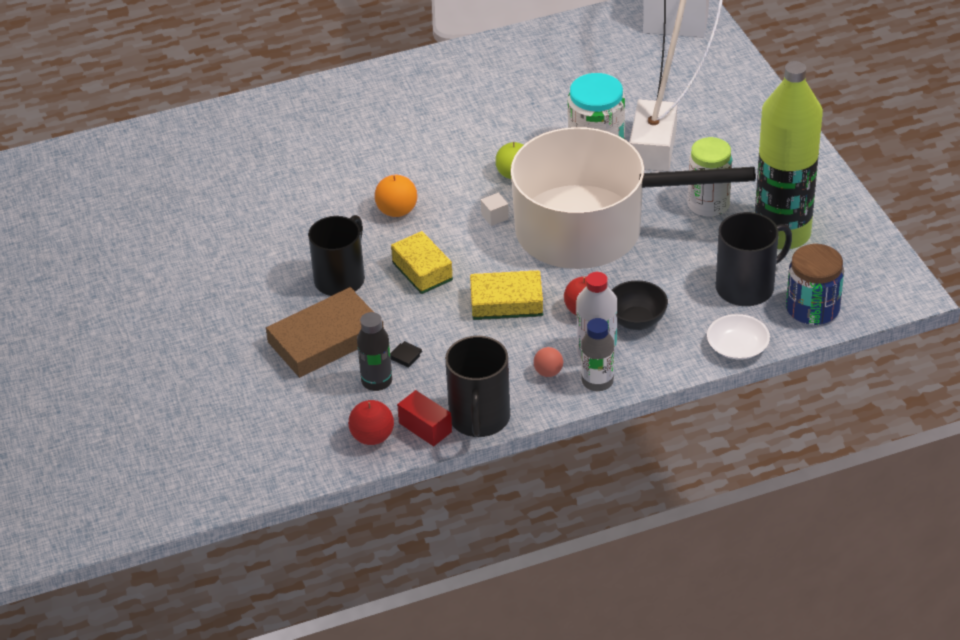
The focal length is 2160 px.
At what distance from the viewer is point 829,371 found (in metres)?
4.374

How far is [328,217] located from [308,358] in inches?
9.59

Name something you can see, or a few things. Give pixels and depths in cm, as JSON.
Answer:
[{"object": "sponge", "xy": [506, 295], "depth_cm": 317.1}, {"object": "bowl", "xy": [738, 336], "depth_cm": 313.3}]

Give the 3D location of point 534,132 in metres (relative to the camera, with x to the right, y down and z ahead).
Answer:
(0.088, -0.304, 3.496)

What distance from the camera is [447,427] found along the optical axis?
9.858 ft

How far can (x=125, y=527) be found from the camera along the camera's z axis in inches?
114.77

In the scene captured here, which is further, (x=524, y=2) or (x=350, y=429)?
(x=524, y=2)

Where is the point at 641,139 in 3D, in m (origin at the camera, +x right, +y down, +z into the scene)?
(0.254, -0.284, 3.387)

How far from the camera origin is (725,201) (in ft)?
10.873

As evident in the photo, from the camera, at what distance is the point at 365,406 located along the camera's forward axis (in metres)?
2.982

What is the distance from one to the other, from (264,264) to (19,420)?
45.5 centimetres

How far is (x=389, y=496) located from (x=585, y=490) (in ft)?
1.244

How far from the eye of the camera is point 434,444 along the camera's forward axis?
2.999m

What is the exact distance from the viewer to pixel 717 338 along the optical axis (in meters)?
3.127

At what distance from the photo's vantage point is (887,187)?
477.9 cm

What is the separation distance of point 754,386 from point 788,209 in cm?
117.9

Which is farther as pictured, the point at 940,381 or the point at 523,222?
the point at 940,381

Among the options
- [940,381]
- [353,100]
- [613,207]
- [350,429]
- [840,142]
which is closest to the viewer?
[350,429]
